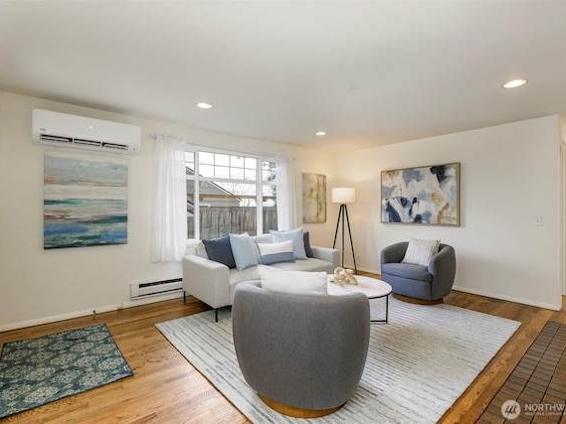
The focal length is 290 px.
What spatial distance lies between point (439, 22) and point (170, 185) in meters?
3.19

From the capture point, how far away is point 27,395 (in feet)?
6.13

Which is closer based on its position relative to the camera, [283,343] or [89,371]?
[283,343]

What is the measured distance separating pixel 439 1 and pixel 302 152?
3834 mm

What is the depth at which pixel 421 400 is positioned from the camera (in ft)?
6.21

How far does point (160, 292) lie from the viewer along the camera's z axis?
376cm

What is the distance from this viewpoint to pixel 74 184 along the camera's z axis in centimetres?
314

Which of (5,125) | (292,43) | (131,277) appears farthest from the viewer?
(131,277)

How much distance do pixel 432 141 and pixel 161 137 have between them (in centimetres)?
394

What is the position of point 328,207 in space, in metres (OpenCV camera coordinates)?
(0.90, -0.10, 5.84)

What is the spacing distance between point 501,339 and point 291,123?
320cm

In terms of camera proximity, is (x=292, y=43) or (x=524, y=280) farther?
(x=524, y=280)

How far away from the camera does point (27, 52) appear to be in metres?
2.10

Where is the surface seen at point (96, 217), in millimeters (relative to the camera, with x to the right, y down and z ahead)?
(-2124, 67, 3290)

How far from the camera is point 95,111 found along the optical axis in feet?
10.8

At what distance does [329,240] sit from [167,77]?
13.8 ft

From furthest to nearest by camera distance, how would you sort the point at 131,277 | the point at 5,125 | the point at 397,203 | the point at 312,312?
the point at 397,203 → the point at 131,277 → the point at 5,125 → the point at 312,312

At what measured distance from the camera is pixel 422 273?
3.57 metres

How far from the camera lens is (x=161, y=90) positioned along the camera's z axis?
2762 mm

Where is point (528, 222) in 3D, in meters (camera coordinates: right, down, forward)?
(3.07, 0.14, 3.77)

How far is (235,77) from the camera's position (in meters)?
2.50

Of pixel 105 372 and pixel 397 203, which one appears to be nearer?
pixel 105 372

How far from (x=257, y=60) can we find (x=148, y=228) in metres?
2.52
